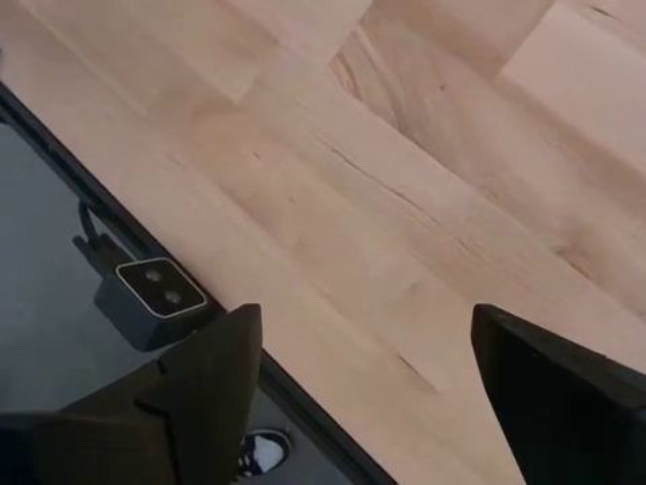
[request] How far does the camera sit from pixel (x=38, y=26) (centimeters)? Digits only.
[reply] 32.4
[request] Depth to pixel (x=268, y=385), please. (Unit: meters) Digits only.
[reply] 0.268
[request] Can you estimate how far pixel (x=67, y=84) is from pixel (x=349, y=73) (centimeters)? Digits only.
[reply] 21.3
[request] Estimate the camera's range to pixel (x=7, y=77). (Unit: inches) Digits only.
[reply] 13.3
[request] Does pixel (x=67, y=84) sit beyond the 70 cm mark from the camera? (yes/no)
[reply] no
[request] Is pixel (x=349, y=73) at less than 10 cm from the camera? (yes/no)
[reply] no
